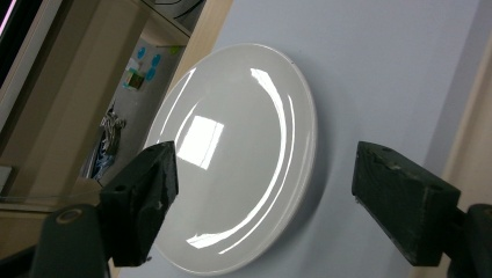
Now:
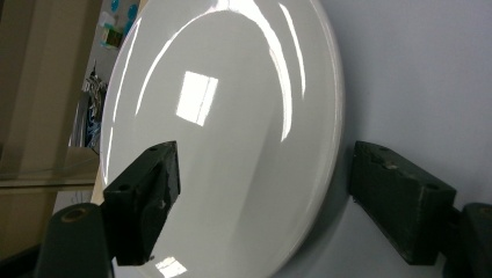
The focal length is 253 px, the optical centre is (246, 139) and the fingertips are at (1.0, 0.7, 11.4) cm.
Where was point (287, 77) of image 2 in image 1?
[284, 123]
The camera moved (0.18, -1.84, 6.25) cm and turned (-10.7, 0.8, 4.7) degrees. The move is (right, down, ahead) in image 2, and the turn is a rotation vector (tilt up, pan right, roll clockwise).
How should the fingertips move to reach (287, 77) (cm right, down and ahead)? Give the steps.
In image 1: (284, 123)
Lens distortion: small
Corrected for the turn = (284, 123) rotated by (10.7, -0.8, -4.7) degrees = (278, 72)
Disparity in x = 278 − 287 = -9 px, too small to triangulate
Estimated depth ≈ 13.3 cm
Right of the camera = (x − centre x) × depth ÷ focal length = (287 − 246) × 13.3 ÷ 253 = 2.2 cm
Down from the camera = (y − centre y) × depth ÷ focal length = (77 − 139) × 13.3 ÷ 253 = -3.3 cm
From the fingertips = (right, down, depth) − fingertips = (2.2, -3.3, 13.3) − (1.0, 0.7, 11.4) = (1.2, -4.0, 1.9) cm
Between the fingers? no
